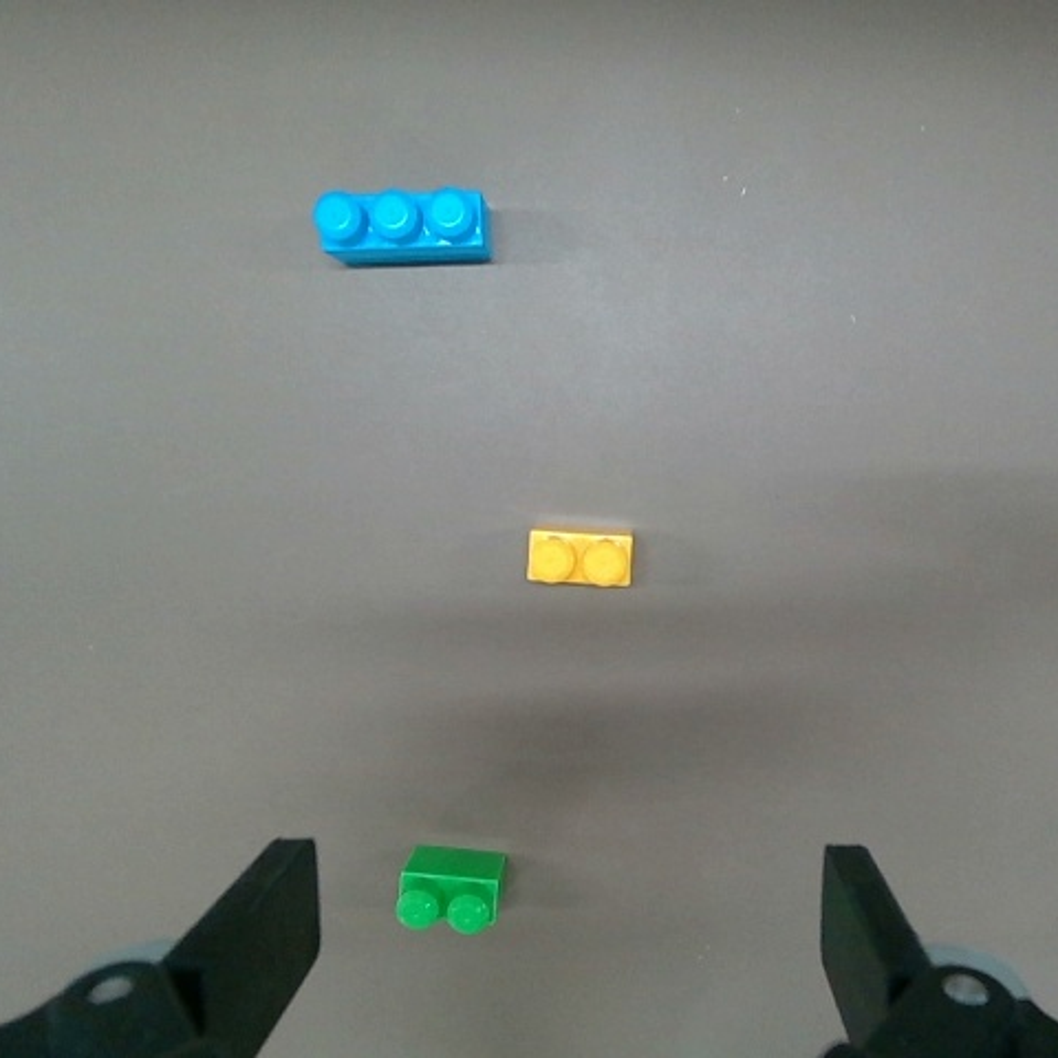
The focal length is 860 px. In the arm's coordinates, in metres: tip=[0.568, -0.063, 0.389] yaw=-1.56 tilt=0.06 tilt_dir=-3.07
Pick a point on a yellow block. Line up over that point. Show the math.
Yellow block: pixel (594, 560)
Spot straight below the gripper: (609, 552)
Gap right in the picture ~ -0.009 m
Gap up in the picture ~ -0.005 m
Picture right, in the arm's axes = (cos(yaw), sin(yaw)) = (cos(-1.56), sin(-1.56)) = (0.011, -1.000)
Picture up, in the arm's axes = (-sin(yaw), cos(yaw)) = (1.000, 0.011)
Move = gap right * picture right + gap up * picture up = -0.009 * (0.011, -1.000) + (-0.005) * (1.000, 0.011) = (-0.005, 0.009) m
Goal = tip + move = (0.568, -0.063) + (-0.005, 0.009) = (0.563, -0.054) m
Length of the move = sqrt((-0.005)**2 + 0.009**2) = 0.010 m
Already lined up (within 0.02 m)? 0.010 < 0.02, so yes
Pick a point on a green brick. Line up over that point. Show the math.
Green brick: pixel (448, 882)
Spot straight below the gripper: (609, 552)
Gap right in the picture ~ -0.107 m
Gap up in the picture ~ -0.214 m
Picture right, in the arm's axes = (cos(yaw), sin(yaw)) = (cos(-1.56), sin(-1.56)) = (0.011, -1.000)
Picture up, in the arm's axes = (-sin(yaw), cos(yaw)) = (1.000, 0.011)
Move = gap right * picture right + gap up * picture up = -0.107 * (0.011, -1.000) + (-0.214) * (1.000, 0.011) = (-0.215, 0.105) m
Goal = tip + move = (0.568, -0.063) + (-0.215, 0.105) = (0.353, 0.042) m
Length of the move = sqrt((-0.215)**2 + 0.105**2) = 0.239 m
Already lined up (within 0.02 m)? 0.239 >= 0.02, so no
